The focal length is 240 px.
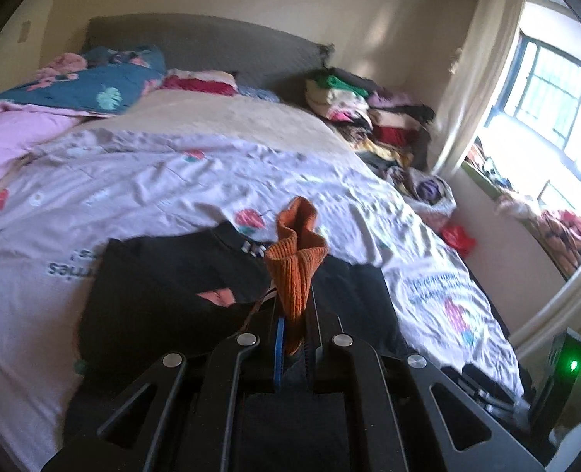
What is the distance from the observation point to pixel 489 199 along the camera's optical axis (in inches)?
49.70

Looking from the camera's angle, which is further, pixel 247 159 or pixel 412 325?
pixel 247 159

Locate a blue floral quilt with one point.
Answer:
[93,83]

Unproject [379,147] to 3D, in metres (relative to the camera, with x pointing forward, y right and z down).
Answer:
(1.589, 0.653, -0.656)

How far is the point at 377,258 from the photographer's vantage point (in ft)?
1.42

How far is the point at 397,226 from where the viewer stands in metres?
0.58

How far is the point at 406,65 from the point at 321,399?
2.89 meters

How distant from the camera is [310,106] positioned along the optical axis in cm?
165.8

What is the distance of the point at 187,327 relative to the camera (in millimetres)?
206

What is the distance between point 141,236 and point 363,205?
0.52m

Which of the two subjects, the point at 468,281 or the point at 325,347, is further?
the point at 468,281

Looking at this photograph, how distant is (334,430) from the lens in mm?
172

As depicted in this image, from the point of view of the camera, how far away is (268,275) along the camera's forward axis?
0.31m

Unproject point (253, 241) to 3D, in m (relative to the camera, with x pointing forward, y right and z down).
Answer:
(0.345, -0.054, 0.008)

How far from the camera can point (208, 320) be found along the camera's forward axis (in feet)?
0.72

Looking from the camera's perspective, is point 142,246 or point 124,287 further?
point 142,246

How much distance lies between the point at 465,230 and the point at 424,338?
64.00 inches

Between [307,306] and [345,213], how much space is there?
1.527ft
